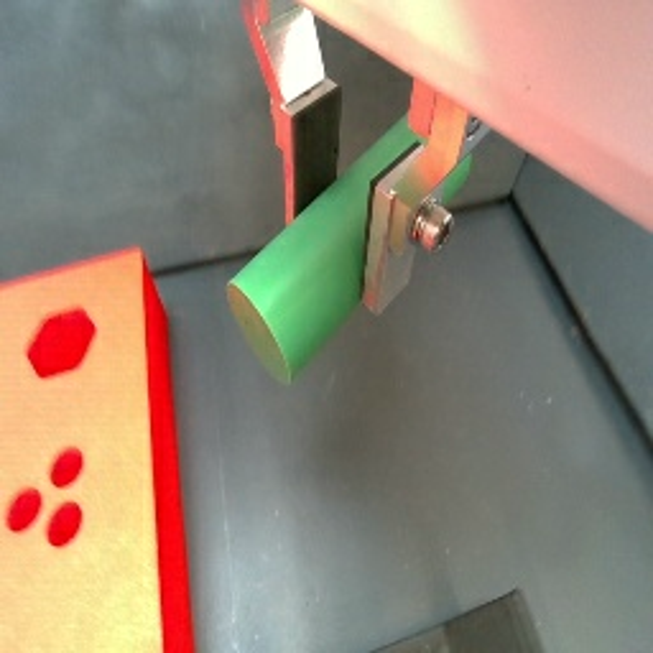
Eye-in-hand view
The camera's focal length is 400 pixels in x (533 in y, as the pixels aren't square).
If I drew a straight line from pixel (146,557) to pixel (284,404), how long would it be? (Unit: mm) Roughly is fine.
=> 106
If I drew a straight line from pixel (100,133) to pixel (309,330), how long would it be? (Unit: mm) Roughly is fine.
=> 224
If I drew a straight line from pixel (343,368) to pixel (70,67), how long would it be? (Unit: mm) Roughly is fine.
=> 232
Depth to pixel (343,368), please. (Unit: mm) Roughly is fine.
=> 263
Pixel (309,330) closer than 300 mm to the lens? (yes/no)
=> yes
